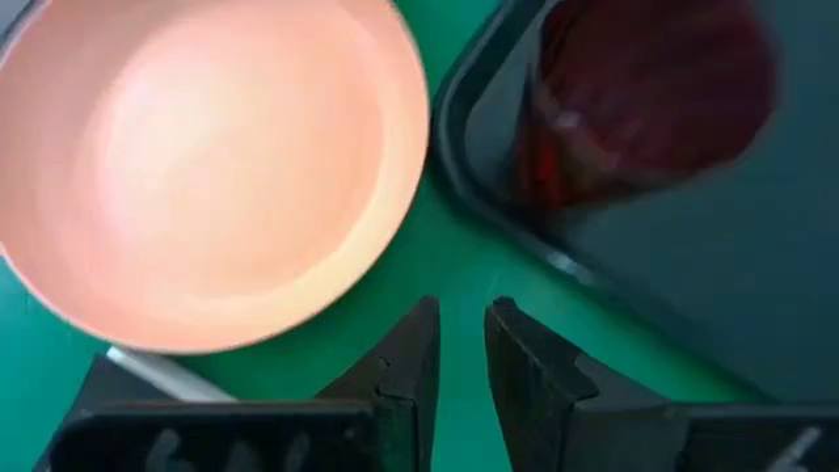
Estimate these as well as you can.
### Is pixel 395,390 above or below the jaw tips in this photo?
Pixel 395,390 appears below the jaw tips in the photo.

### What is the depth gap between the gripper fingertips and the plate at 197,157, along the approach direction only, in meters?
0.177 meters or so.

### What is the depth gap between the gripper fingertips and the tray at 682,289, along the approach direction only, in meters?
0.144 meters or so.

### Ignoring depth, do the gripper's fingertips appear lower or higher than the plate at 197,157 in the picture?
In the picture, the gripper's fingertips appear lower than the plate at 197,157.

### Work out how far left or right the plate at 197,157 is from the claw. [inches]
Roughly 6.2 inches to the left.

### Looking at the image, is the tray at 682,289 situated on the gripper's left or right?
Should be right.

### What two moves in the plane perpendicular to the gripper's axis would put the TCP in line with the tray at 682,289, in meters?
Move the gripper 0.153 meters to the right and 0.064 meters down.

